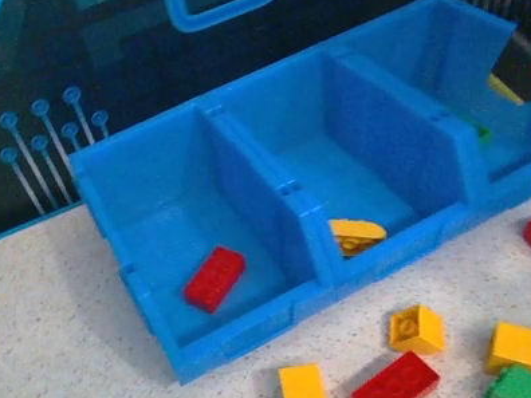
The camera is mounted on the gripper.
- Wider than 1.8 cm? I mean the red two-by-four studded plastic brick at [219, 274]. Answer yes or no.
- yes
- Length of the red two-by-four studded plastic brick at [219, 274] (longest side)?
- ~7 cm
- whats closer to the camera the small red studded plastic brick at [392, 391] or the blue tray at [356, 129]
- the small red studded plastic brick
